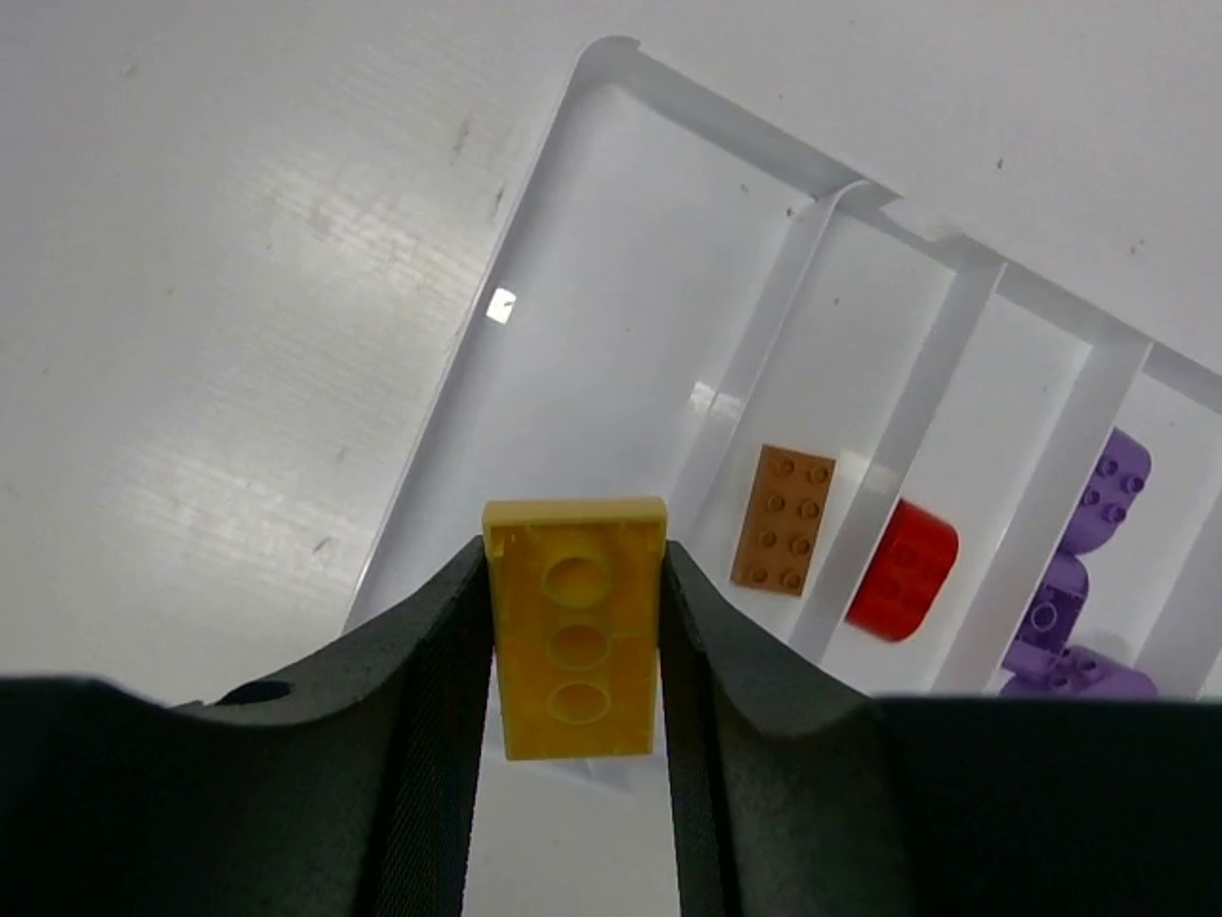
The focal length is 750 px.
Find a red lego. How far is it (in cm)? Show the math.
Location: (919, 549)
Endpoints: (879, 634), (933, 516)
Apparent size = √((933 − 879)² + (634 − 516)²) = 130 px
True size ≈ 5.8 cm
Depth = focal length × true size / apparent size = 750 × 5.8 / 130 = 33.5 cm
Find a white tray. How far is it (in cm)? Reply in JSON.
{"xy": [707, 295], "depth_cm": 31.6}
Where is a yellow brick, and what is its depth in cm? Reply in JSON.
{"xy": [575, 568], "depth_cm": 13.5}
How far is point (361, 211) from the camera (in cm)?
29.3
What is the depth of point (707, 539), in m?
0.33
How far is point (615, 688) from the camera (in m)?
0.15
